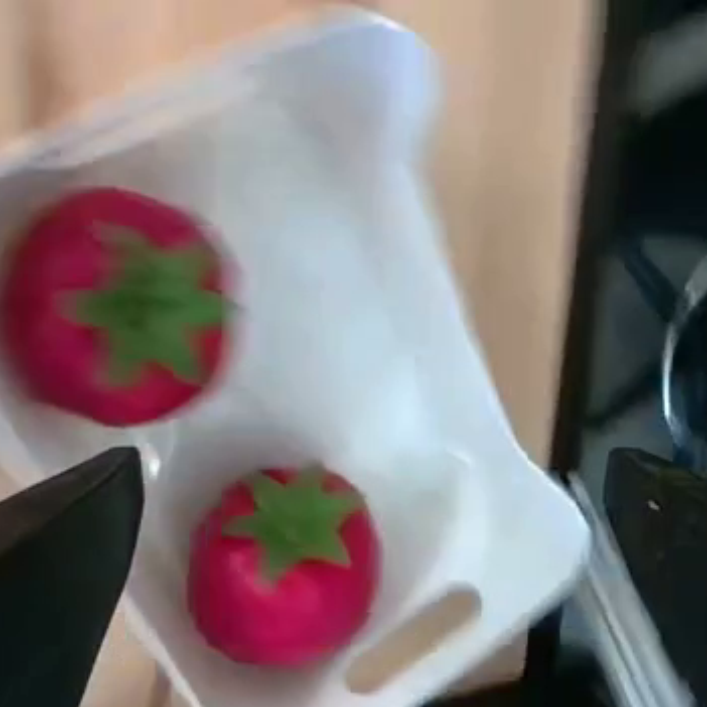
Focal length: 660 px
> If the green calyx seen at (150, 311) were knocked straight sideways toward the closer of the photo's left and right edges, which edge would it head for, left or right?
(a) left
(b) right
(a) left
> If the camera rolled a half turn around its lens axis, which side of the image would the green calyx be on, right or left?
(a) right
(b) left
(a) right
